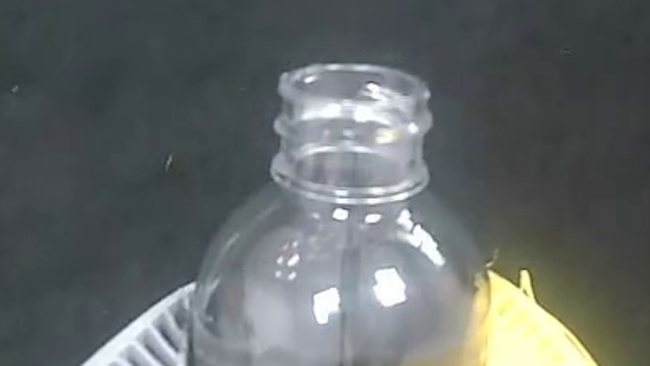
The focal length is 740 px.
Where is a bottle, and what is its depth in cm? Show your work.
Pixel: (340, 309)
Edges: (190, 330), (486, 330)
Span in the image = 486 - 190 = 296 px
True span ~ 4.4 cm
Distance = focal length * true span / span in the image = 740 * 4.4 / 296 = 11.0 cm
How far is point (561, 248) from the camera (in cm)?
22.5
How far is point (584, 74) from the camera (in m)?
0.232
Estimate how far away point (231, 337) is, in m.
0.105
